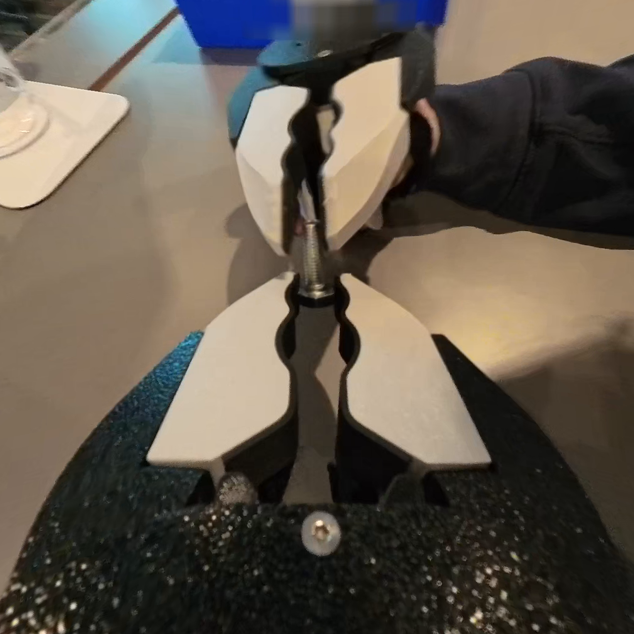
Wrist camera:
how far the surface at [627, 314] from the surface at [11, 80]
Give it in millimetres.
620 mm
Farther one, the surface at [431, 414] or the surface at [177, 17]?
the surface at [177, 17]
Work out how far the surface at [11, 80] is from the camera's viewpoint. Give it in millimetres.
369 mm
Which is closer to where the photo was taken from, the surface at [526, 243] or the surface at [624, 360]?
the surface at [624, 360]
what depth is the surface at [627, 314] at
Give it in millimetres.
198 mm
